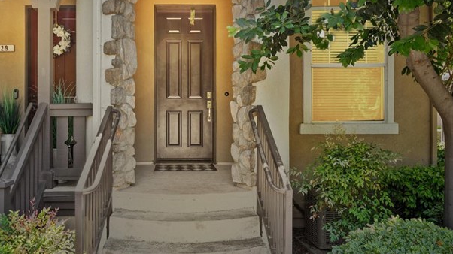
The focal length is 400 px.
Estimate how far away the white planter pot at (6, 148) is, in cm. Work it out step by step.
Edge pixels: (2, 133), (3, 161)
Physical size ≈ 37.0 cm
Size in the image = √((3 − 2)² + (161 − 133)²) = 28 px
Depth = focal length × physical size ÷ size in the image = 400 × 37.0 ÷ 28 = 528.6 cm
